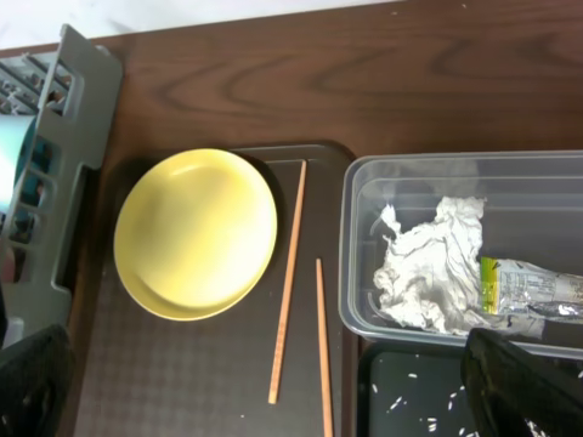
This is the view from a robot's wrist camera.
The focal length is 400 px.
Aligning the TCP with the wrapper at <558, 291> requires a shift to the right.
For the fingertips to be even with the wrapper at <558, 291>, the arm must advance 7.1 inches.
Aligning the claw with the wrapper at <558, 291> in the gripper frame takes 8.9 inches right and 4.2 inches down.
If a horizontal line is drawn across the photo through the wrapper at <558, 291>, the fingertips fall below it.
